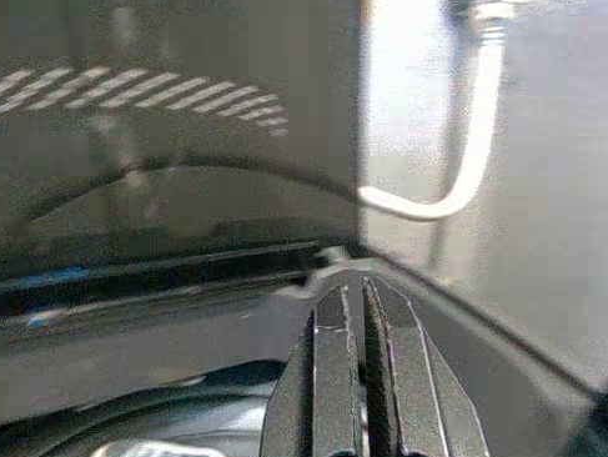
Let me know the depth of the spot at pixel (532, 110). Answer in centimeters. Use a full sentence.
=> Looking through the camera, the spot at pixel (532, 110) is about 70.2 cm away.
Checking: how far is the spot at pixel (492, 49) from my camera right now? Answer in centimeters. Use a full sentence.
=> Seen from the camera, the spot at pixel (492, 49) lies at a depth of 63.3 cm.
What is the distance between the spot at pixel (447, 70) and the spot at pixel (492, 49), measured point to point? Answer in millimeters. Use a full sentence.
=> Between the spot at pixel (447, 70) and the spot at pixel (492, 49), the distance is 65 mm.
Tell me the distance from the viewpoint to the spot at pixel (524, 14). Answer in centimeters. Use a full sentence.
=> In camera coordinates, the spot at pixel (524, 14) has a depth of 70.0 cm.
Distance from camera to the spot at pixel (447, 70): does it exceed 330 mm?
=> yes
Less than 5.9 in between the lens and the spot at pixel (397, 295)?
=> yes
